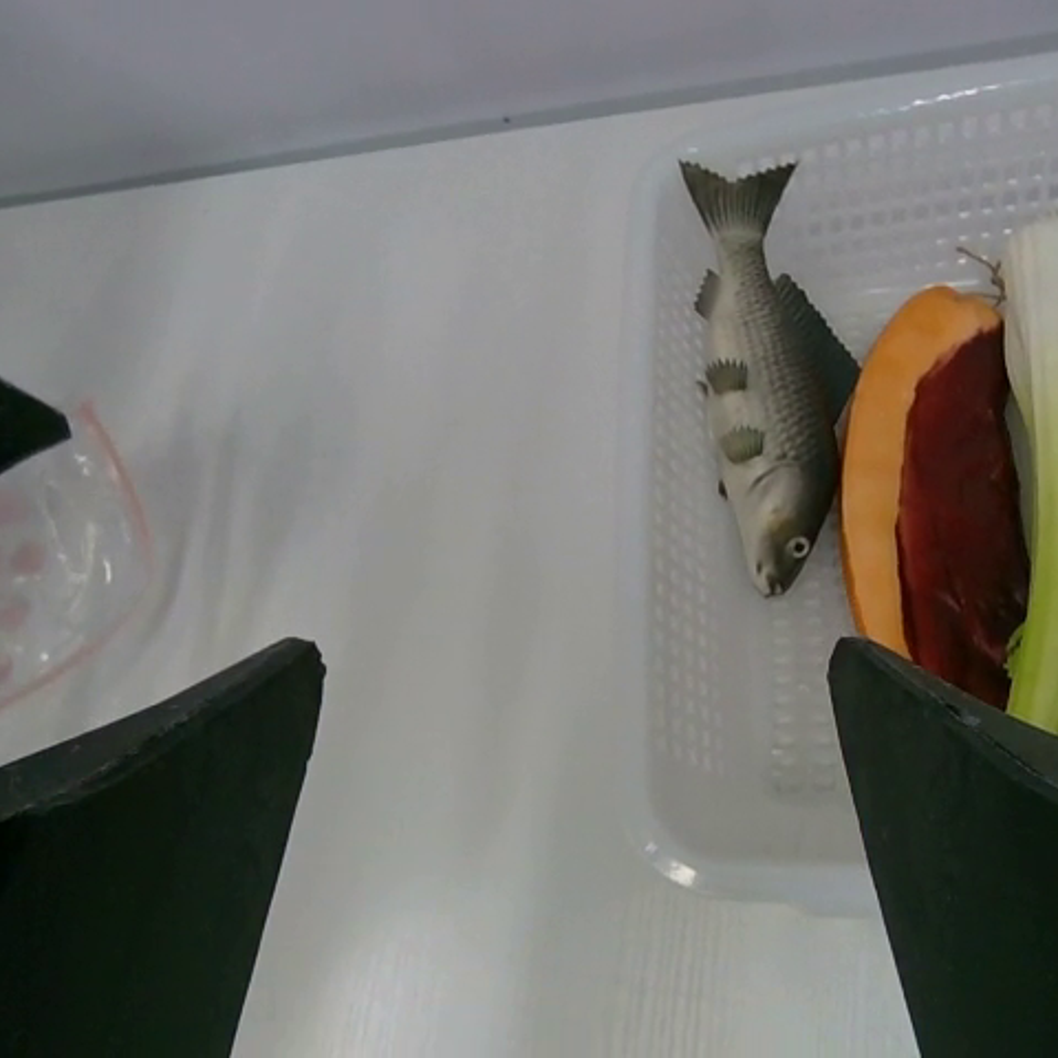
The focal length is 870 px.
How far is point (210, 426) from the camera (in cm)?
58.6
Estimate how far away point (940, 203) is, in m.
0.418
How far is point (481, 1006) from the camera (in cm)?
38.9
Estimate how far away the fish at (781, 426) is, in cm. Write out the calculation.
True size ≈ 19.9 cm
Endpoints: (761, 173), (794, 581)
Apparent size = √((794 - 761)² + (581 - 173)²) = 409 px
Depth = focal length · true size / apparent size = 870 · 19.9 / 409 = 42.3 cm
